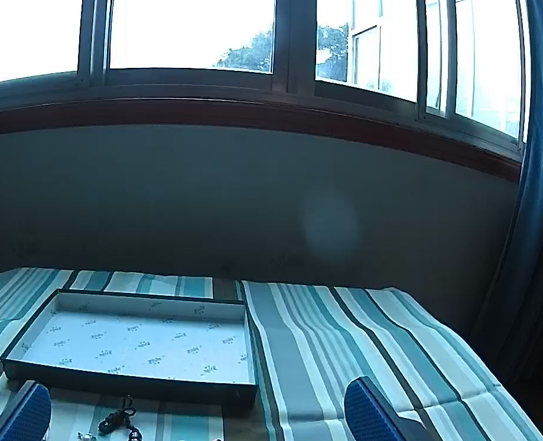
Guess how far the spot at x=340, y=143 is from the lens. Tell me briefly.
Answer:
In this image, the depth of the spot at x=340, y=143 is roughly 99.1 centimeters.
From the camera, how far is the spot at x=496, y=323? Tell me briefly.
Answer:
The spot at x=496, y=323 sits 114.7 centimeters from the camera.
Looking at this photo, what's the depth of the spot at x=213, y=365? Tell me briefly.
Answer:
The depth of the spot at x=213, y=365 is 46.1 centimeters.
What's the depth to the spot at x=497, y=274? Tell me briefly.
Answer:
The camera is separated from the spot at x=497, y=274 by 120.1 centimeters.
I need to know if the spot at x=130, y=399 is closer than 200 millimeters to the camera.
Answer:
no
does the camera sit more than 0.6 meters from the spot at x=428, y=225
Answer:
yes
